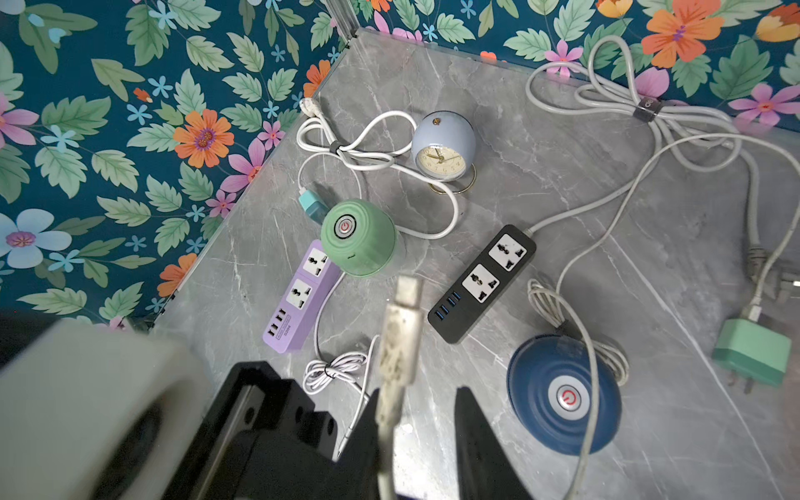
With the gripper fixed, is moving the purple power strip located at column 318, row 273 to the right what it would take to align them? (Y/N) -> Y
Which is positioned farther from the gripper's fingertips, the mint green grinder located at column 362, row 243 or the alarm clock located at column 443, row 143? -> The alarm clock
In the camera image, is the alarm clock located at column 443, row 143 up or down from the purple power strip located at column 318, row 273? -> Up
